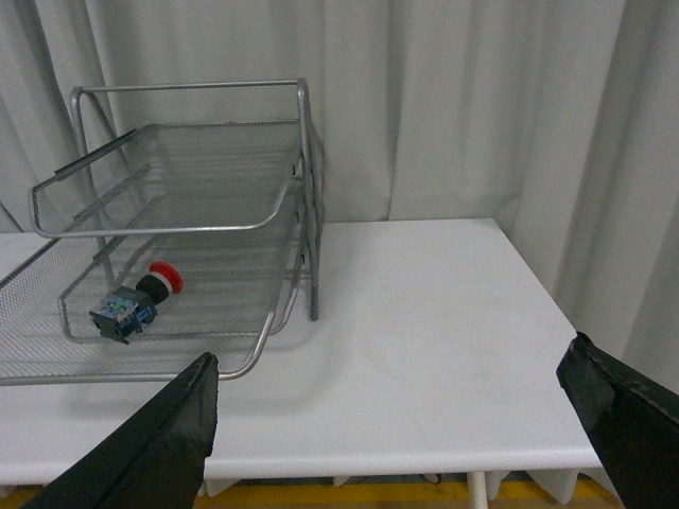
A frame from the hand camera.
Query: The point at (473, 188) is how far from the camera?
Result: The picture puts the point at (473, 188) at a depth of 72.3 centimeters.
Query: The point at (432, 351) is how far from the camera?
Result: The picture puts the point at (432, 351) at a depth of 47.9 centimeters.
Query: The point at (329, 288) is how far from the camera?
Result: The picture puts the point at (329, 288) at a depth of 58.9 centimeters.
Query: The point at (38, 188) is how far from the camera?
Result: The picture puts the point at (38, 188) at a depth of 43.0 centimeters.
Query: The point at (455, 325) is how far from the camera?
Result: The picture puts the point at (455, 325) at a depth of 51.8 centimeters.
